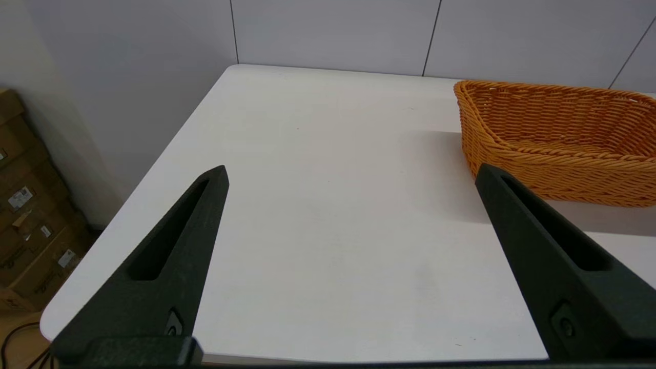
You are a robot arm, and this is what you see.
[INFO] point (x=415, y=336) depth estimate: 0.28 metres.
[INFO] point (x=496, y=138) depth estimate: 0.37 metres.
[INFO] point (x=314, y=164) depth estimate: 0.45 metres.
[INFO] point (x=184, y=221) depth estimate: 0.09 metres.
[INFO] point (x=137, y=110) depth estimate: 0.78 metres.
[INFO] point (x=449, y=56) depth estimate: 0.68 metres.
